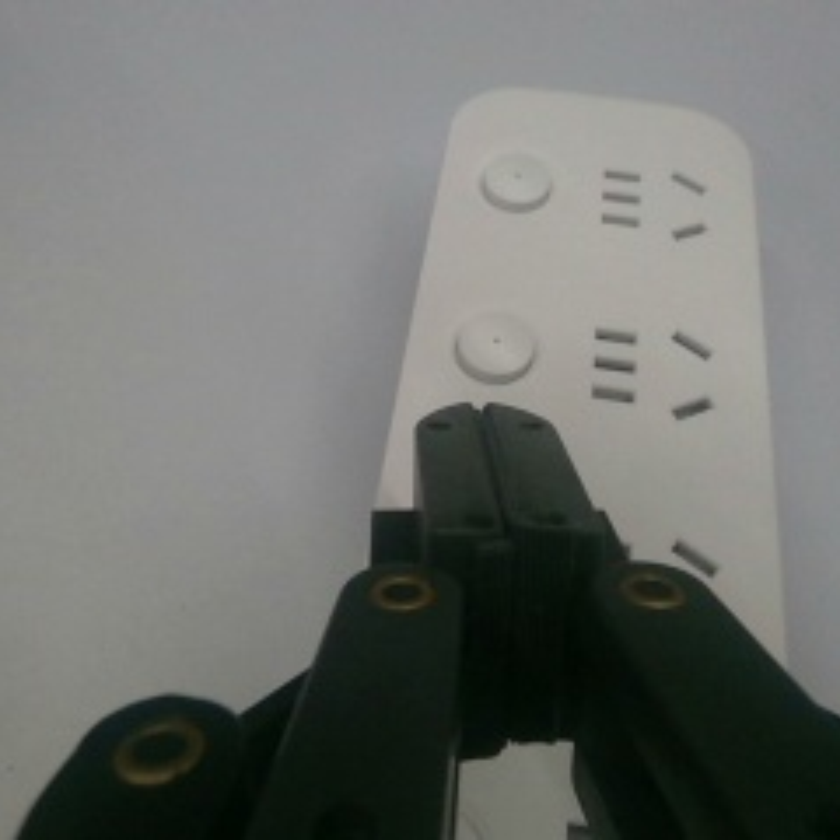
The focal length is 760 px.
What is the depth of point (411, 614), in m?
0.068
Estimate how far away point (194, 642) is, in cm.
14.8
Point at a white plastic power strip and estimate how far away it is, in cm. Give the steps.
Position in the image: (687, 278)
Endpoints: (415, 318), (765, 388)
Size in pixels = √((765 − 415)² + (388 − 318)²) = 357 px
True size ≈ 6.6 cm
Depth = focal length × true size / size in pixels = 760 × 6.6 / 357 = 14.1 cm
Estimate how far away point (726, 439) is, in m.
0.133
